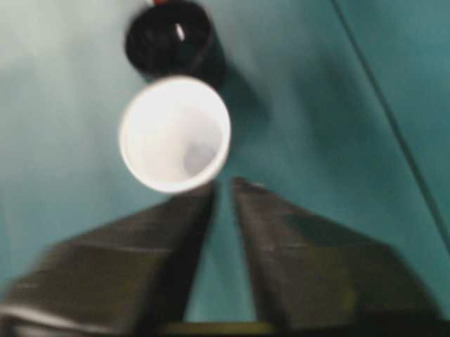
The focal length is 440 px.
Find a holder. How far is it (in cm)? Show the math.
Position in the image: (172, 42)
Opposite edges: (125, 35), (220, 46)
Apparent span = sqrt((220 - 125)**2 + (46 - 35)**2) = 96 px
Real span ~ 7.5 cm
Distance = focal length * real span / apparent span = 440 * 7.5 / 96 = 34.4 cm
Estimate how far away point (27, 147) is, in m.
0.401
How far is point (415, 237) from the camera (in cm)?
32.4
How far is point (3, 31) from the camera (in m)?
0.442
